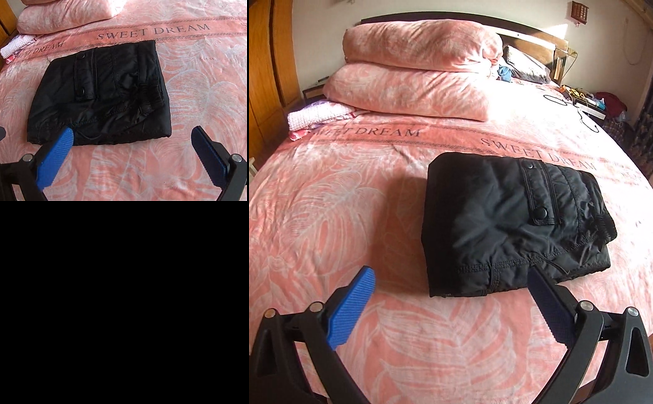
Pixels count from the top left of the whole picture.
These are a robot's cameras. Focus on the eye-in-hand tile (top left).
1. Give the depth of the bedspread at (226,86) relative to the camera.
279 mm
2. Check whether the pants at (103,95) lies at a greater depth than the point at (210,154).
Yes
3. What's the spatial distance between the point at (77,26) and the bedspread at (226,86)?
651 mm
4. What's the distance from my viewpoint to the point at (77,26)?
598 mm
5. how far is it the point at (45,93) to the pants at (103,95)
146 mm
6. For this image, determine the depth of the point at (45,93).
297 mm
